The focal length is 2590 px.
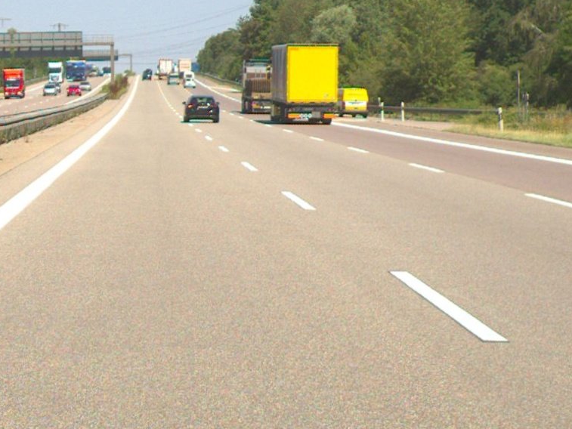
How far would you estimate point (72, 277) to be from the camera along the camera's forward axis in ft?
68.9

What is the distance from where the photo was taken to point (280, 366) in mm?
14481

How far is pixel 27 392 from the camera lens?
42.7 ft

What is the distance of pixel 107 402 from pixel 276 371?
5.60 feet

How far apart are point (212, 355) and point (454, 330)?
7.16 feet

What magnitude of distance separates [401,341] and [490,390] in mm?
2597

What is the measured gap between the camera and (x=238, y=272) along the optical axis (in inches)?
846

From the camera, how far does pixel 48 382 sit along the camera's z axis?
13475mm

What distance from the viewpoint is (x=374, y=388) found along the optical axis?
44.1 feet

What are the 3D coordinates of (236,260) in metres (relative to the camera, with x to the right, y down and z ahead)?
(-0.44, 0.41, 23.16)

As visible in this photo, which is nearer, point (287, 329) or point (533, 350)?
point (533, 350)

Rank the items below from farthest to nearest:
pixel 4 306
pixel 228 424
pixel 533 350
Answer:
pixel 4 306, pixel 533 350, pixel 228 424

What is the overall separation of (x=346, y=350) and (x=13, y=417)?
364 cm

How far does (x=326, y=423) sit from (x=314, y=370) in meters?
2.24

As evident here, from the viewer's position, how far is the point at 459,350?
50.4 feet

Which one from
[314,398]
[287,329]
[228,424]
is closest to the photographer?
[228,424]

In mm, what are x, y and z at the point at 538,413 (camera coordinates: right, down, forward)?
(1198, 941, 12426)

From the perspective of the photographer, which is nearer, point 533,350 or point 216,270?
point 533,350

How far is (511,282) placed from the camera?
2075 centimetres

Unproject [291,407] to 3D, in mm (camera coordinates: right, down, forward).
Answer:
(23, 933, 12650)

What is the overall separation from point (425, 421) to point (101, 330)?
4.62 metres

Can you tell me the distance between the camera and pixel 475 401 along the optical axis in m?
12.8

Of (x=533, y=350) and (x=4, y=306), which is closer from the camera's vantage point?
(x=533, y=350)
